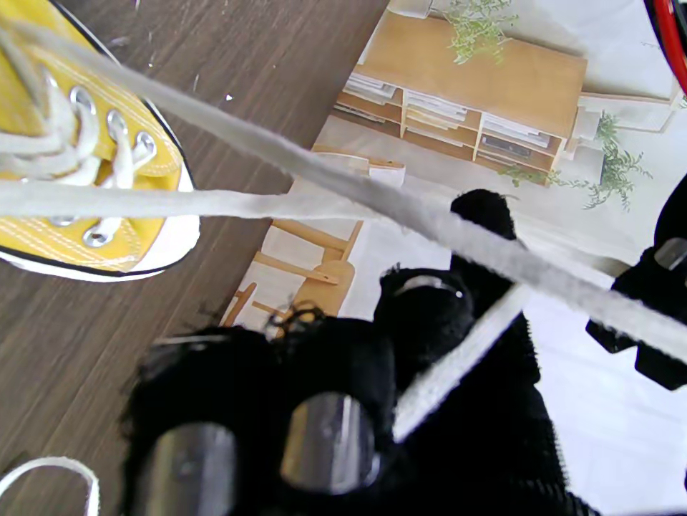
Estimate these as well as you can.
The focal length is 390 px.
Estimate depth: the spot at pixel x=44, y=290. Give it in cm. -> 20.1 cm.
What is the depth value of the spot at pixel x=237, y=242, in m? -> 0.397 m.
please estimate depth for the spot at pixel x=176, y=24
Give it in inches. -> 8.5 in.
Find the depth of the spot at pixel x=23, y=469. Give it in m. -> 0.222 m.
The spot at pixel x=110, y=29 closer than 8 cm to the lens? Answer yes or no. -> No.
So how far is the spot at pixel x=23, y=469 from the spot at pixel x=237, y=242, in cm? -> 23.1 cm.
